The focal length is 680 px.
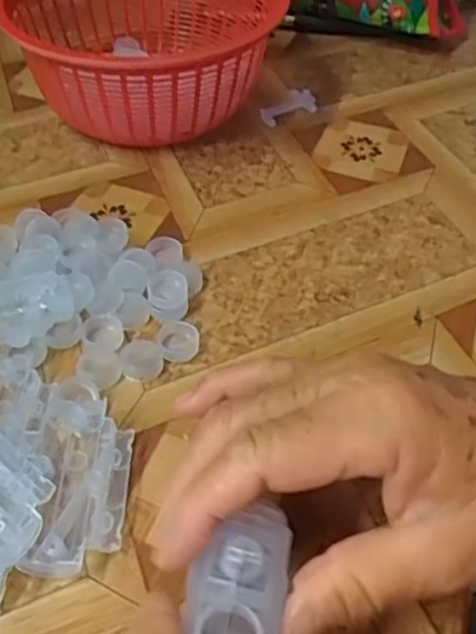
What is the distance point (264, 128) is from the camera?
19.63 inches

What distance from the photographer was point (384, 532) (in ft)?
0.710

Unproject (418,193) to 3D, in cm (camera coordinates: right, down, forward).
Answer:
(11.6, -7.9, 43.9)

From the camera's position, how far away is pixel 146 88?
401mm

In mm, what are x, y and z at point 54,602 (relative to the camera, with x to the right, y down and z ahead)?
(-67, 104, 255)

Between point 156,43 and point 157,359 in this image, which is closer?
point 157,359

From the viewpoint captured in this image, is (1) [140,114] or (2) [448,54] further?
(2) [448,54]

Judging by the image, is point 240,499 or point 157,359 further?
point 157,359

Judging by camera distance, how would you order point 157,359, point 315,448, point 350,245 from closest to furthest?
1. point 315,448
2. point 157,359
3. point 350,245

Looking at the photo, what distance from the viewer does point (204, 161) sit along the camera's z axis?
1.505ft

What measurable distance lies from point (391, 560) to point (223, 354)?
15.0cm

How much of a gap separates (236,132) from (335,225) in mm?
127

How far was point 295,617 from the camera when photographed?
0.681 ft

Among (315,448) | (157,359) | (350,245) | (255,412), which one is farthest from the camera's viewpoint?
(350,245)

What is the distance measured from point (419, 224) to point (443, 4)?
340mm

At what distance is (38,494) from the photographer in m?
0.263

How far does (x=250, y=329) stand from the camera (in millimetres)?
351

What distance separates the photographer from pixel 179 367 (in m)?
0.332

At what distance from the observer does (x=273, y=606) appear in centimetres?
20.7

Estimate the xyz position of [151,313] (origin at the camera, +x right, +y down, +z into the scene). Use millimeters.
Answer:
(-44, -2, 351)

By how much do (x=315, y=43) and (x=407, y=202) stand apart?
0.261 meters

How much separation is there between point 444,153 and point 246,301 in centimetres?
21.3

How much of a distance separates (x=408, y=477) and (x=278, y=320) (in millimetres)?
157
